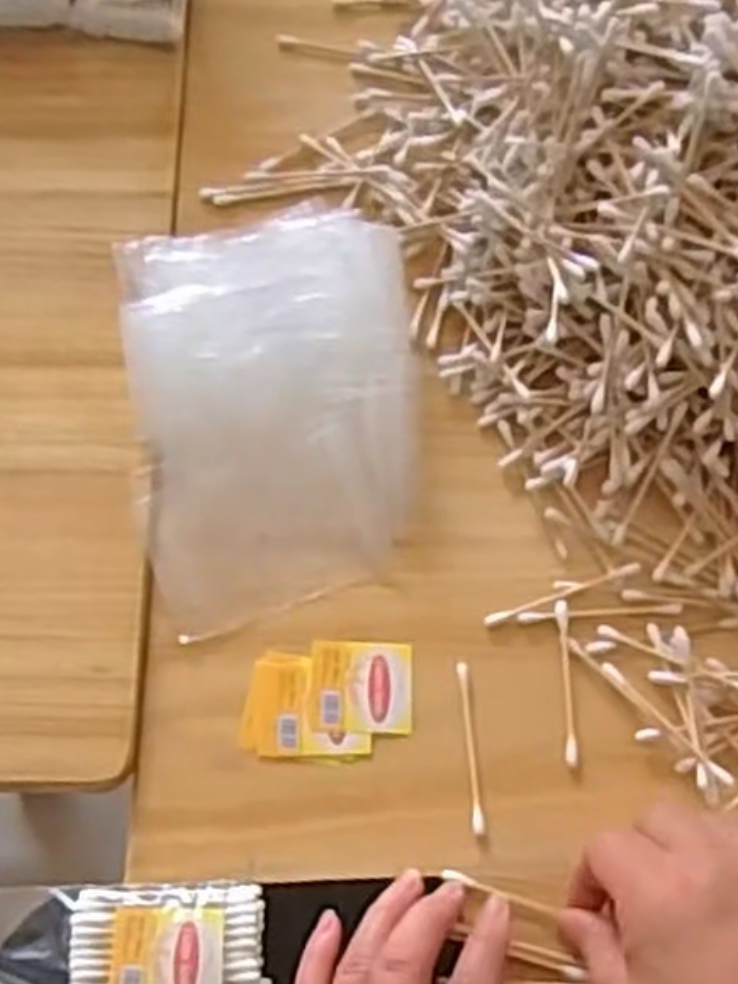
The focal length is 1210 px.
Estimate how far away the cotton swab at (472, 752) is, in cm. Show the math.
Edge pixels: (462, 657), (481, 847)
Physical size ≈ 7.9 cm
Size in the image = √((481 − 462)² + (847 − 657)²) = 191 px
Distance = focal length × physical size ÷ size in the image = 1210 × 7.9 ÷ 191 = 50.0 cm
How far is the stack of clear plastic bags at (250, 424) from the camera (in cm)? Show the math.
Edge pixels: (269, 219), (269, 618)
Physical size ≈ 17.9 cm
Size in the image = 618 − 219 = 399 px
Distance = focal length × physical size ÷ size in the image = 1210 × 17.9 ÷ 399 = 54.3 cm
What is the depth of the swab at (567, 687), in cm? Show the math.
Edge pixels: (562, 600), (573, 774)
Physical size ≈ 7.4 cm
Size in the image = √((573 − 562)² + (774 − 600)²) = 174 px
Distance = focal length × physical size ÷ size in the image = 1210 × 7.4 ÷ 174 = 51.5 cm
